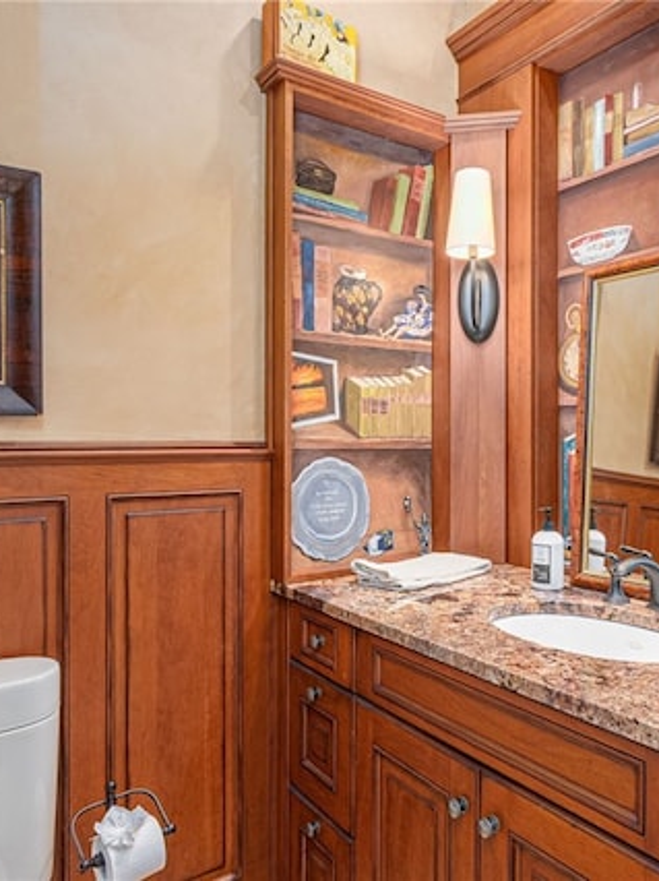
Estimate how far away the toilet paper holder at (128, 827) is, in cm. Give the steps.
Edge pixels: (67, 830), (176, 830)
Physical span: about 25.8 cm
Span in pixels = 176 - 67 = 109 px
Focal length: about 680 px
Depth = focal length * physical span / span in pixels = 680 * 25.8 / 109 = 161.0 cm
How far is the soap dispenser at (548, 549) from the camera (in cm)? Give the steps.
Edge pixels: (548, 507), (548, 591)
Physical span: about 21.8 cm
Span in pixels = 591 - 507 = 84 px
Depth = focal length * physical span / span in pixels = 680 * 21.8 / 84 = 176.5 cm
